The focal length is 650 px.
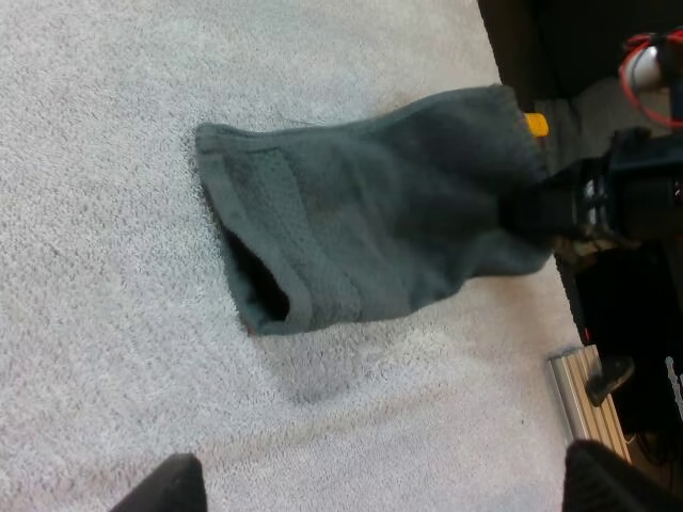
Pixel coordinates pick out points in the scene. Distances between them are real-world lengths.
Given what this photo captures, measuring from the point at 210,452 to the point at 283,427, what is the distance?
0.047m

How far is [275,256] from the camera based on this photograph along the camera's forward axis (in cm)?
35.9

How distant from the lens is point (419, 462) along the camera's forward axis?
42.4 cm

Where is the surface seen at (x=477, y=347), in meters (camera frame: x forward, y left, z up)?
(0.516, -0.097, -0.063)

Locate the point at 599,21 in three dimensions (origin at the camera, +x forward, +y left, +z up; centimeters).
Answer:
(110.9, -41.3, 41.6)

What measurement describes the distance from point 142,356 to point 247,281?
74 mm

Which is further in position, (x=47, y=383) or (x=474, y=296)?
(x=474, y=296)

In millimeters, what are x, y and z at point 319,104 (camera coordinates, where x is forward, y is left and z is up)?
(441, 24, 111)

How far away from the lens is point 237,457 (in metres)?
0.319

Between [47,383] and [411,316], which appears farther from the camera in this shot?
[411,316]

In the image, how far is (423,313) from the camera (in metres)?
0.471

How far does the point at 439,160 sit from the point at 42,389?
0.971ft

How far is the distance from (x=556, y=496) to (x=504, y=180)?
27.5 centimetres

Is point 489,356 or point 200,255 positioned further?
point 489,356

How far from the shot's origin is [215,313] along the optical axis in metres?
0.331

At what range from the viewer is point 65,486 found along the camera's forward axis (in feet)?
0.844

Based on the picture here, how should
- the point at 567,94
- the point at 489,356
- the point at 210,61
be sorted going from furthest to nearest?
1. the point at 567,94
2. the point at 489,356
3. the point at 210,61

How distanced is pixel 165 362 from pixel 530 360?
37.0cm

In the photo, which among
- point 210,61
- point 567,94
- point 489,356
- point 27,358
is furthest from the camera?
point 567,94

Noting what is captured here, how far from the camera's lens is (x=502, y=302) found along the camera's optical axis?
566 millimetres

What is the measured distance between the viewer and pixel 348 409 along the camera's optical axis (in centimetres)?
38.6

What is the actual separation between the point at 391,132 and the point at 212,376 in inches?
8.64

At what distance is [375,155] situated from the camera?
1.451 ft
